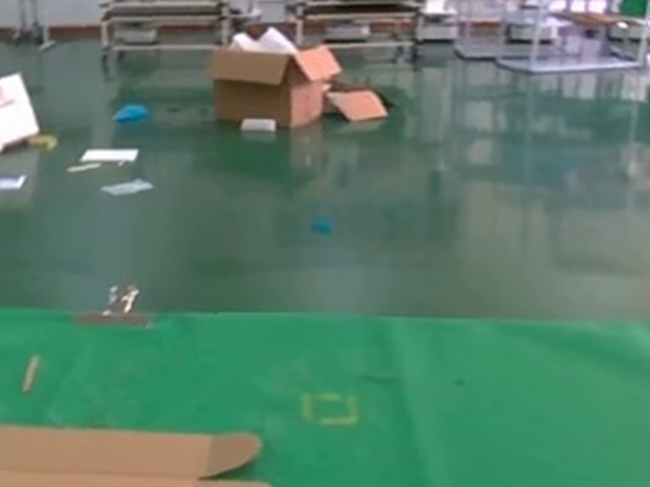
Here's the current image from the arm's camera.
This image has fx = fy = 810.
Prompt: Of the two, point (618, 231) and point (159, 157), which one is farther back? Tell me briefly.
Response: The more distant is point (159, 157).

Prompt: What depth does the camera see point (237, 93) at? No need to be exact. Tell me briefly.
Response: 14 ft.

Prompt: Estimate the camera's range to point (284, 11). No need to be exact. Tell me briefly.
Response: Estimated at 23 ft.

Prompt: Looking at this photo, what's the depth of point (597, 21)? No need to be exact. Tell me briefly.
Response: It's 22 ft away.

Prompt: Judging from the image, how far is point (237, 93) from point (89, 247)? No need to be exact. Tell me briefly.
Response: Somewhere around 6 ft.

Prompt: I'd like to know the distance between point (159, 157) and point (377, 13). No need to be exact. Tell me briefly.
Response: Roughly 11 ft.

Prompt: How far does the camera sit from point (89, 247)? No need to be exact. Tell me briefly.
Response: That's 9 ft.

Prompt: How far is point (377, 13) from me, looking through this camera? No need to be exact. Tell me briefly.
Response: Roughly 22 ft.

